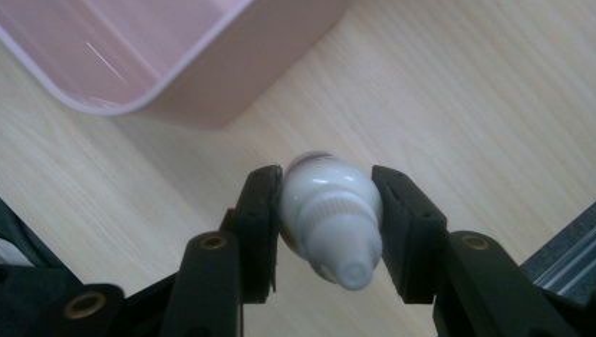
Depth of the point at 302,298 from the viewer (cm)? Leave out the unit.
24.0
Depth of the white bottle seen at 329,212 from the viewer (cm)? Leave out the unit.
7.6
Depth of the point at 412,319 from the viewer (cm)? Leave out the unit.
24.0
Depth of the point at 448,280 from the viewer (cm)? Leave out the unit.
6.8
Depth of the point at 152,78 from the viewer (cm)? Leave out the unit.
23.0
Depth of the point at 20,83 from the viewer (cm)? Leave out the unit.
23.2
